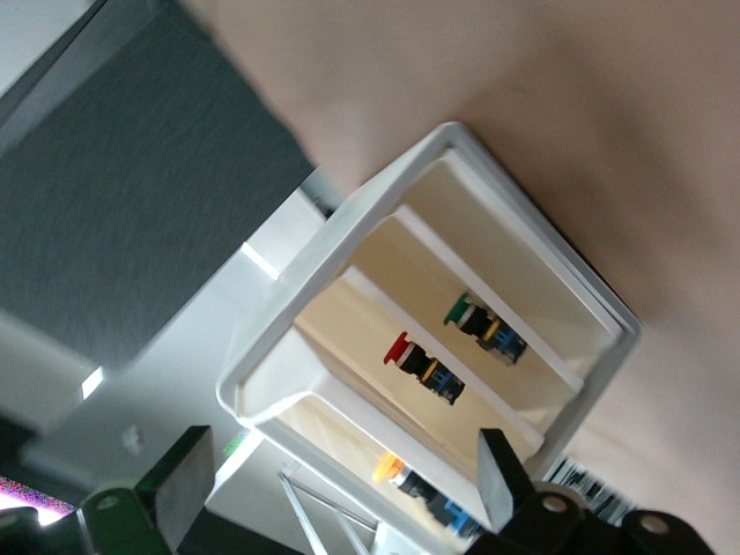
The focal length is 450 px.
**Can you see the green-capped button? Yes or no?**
yes

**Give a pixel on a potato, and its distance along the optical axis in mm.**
I can't tell, because I don't see any potato.

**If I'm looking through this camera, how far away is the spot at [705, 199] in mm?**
Depth: 262 millimeters.

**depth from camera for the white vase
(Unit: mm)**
I can't tell, because I don't see any white vase.

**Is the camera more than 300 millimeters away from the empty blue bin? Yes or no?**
There isn't an empty blue bin in this view.

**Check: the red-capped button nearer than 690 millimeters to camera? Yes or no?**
yes

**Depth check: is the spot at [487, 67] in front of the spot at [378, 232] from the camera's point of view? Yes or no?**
yes

